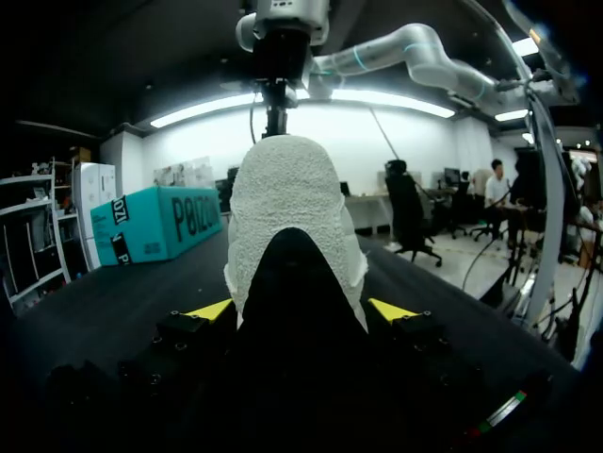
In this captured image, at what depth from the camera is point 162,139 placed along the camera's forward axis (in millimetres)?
2734

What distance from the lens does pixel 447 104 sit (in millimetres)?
2575

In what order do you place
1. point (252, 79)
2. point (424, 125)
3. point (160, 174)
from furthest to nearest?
point (424, 125), point (160, 174), point (252, 79)

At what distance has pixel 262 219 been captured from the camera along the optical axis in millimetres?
89

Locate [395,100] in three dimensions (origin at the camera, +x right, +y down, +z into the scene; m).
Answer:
(1.663, -2.338, 2.705)

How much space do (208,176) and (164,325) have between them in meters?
3.122

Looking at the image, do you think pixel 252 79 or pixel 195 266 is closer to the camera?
pixel 252 79

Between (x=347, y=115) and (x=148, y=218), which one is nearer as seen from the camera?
(x=148, y=218)

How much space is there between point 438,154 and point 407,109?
1.151 metres

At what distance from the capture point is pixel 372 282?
0.187 metres

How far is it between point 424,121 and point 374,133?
1398mm

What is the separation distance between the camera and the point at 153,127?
2555 mm

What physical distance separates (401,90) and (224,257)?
3.776 meters

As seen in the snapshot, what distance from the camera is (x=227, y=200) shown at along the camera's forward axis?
2.664 m

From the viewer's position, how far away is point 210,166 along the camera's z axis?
2817 mm

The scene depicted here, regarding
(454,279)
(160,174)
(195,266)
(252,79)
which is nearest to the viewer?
(252,79)

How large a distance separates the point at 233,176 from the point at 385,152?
8.526 ft

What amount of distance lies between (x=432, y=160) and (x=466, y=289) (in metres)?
3.122

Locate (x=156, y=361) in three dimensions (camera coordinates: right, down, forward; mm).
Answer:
(-50, 45, 44)

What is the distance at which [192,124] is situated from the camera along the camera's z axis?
2.765 meters

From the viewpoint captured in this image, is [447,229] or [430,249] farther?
[447,229]

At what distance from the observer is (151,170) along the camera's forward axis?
9.173 ft

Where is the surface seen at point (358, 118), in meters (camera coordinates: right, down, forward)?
(0.994, -1.992, 3.007)
